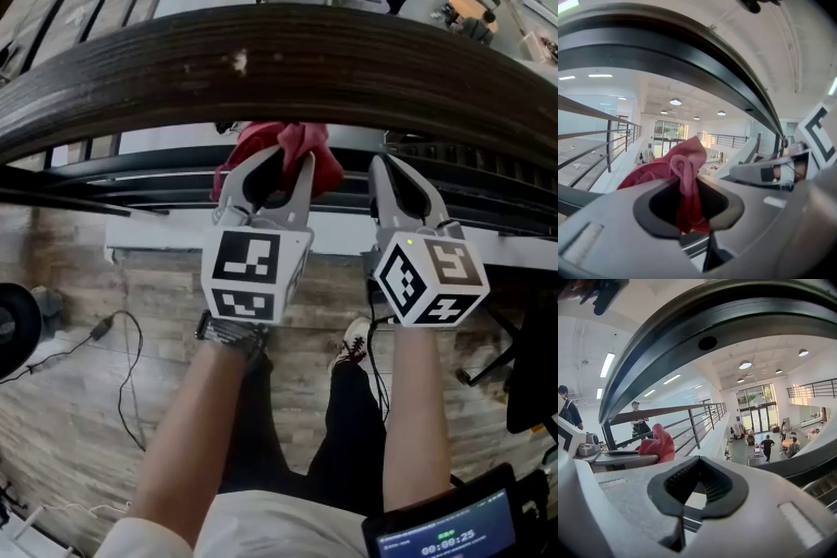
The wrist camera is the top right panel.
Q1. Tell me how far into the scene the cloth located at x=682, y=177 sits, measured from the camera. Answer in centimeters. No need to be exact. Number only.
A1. 10

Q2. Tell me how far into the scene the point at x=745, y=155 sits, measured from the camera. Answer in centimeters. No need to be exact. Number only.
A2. 338

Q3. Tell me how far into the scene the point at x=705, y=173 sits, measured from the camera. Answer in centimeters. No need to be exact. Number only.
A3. 684

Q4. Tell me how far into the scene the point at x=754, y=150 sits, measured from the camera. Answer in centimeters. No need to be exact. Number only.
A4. 389

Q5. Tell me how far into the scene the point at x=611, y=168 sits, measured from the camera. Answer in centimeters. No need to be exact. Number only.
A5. 82

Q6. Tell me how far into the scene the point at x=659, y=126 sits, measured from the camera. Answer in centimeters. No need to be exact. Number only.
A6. 660

